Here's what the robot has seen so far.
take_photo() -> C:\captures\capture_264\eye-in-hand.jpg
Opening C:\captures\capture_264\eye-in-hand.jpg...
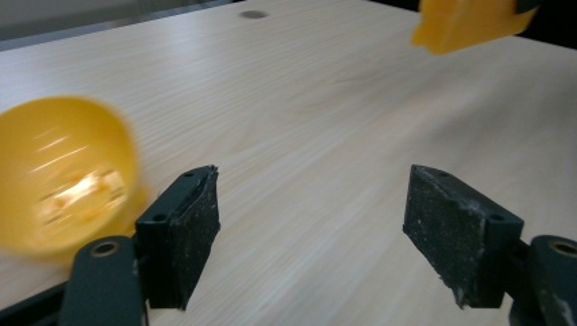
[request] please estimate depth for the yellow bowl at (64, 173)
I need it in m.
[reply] The depth is 0.174 meters.
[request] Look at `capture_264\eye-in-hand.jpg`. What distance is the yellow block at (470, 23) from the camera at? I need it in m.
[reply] The camera is 0.200 meters from the yellow block at (470, 23).
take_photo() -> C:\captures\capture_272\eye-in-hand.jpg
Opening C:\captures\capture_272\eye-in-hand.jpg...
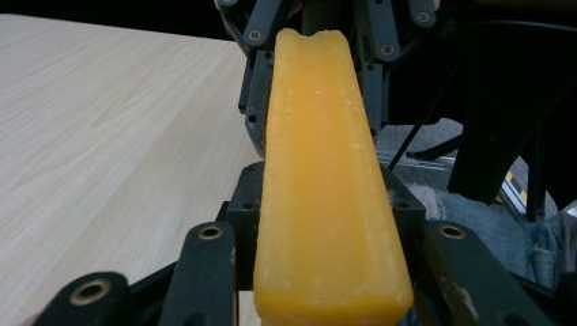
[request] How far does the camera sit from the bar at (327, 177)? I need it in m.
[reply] Maybe 0.073 meters.
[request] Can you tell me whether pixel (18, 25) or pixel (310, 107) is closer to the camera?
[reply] Pixel (310, 107) is closest.
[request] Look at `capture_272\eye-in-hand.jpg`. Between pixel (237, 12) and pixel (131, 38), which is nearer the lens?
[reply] That would be pixel (237, 12).
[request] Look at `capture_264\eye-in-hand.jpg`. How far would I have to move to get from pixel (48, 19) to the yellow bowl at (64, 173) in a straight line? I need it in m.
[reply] Straight line: 1.663 meters.
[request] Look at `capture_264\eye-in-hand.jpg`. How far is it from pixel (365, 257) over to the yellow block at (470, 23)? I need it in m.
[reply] Roughly 0.173 meters.
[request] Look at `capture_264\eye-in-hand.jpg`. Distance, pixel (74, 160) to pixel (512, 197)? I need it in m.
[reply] Just about 0.295 meters.
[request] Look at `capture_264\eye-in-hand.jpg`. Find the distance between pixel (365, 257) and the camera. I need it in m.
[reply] About 0.167 meters from the camera.
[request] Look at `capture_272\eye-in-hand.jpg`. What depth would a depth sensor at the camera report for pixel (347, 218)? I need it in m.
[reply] About 0.065 meters from the camera.
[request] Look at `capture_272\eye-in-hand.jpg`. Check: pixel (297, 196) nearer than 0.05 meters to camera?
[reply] Nope.
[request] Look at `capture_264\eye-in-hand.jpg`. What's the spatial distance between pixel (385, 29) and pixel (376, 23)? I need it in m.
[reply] My estimate is 0.036 meters.
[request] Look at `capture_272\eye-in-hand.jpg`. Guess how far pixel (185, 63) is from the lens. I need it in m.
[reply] 0.398 meters, roughly.
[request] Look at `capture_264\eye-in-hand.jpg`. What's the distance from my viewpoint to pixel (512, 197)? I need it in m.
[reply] I'd estimate 0.211 meters.
